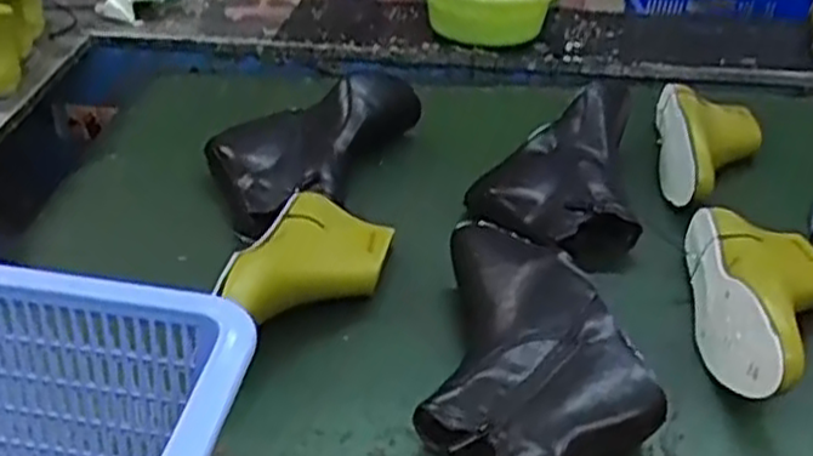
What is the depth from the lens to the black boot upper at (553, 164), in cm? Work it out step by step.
Opposite edges: (595, 81), (594, 271)
Physical size across the view ≈ 19.0 cm
Apparent size = √((595 - 594)² + (271 - 81)²) = 190 px
Focal length ≈ 870 px
Distance = focal length × physical size / apparent size = 870 × 19.0 / 190 = 87.0 cm
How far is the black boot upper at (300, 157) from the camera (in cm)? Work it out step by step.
Opposite edges: (222, 194), (420, 105)
Physical size across the view ≈ 23.0 cm
Apparent size = √((420 - 222)² + (194 - 105)²) = 217 px
Distance = focal length × physical size / apparent size = 870 × 23.0 / 217 = 92.2 cm
